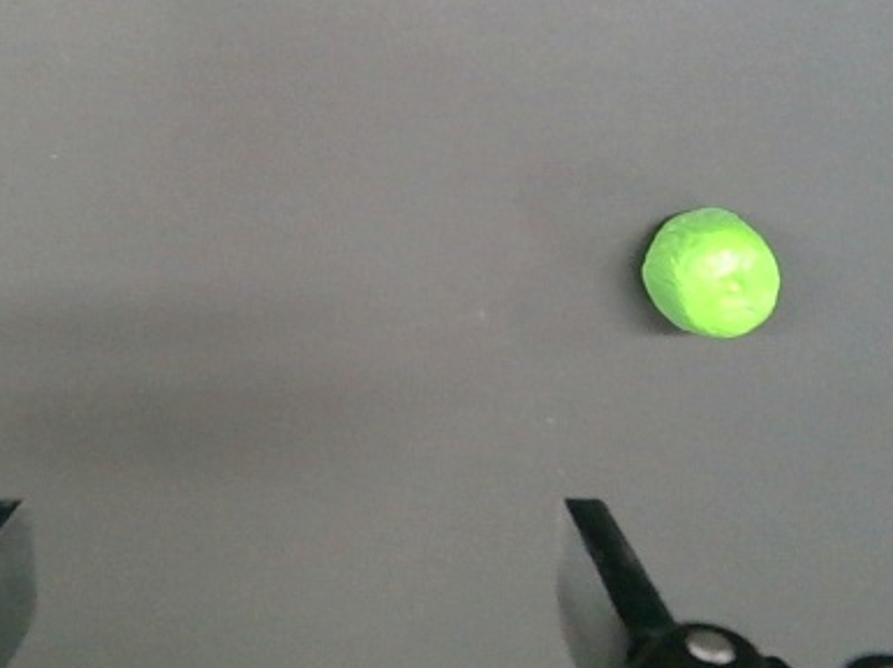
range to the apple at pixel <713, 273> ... 50.2cm
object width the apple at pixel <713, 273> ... 7.9cm
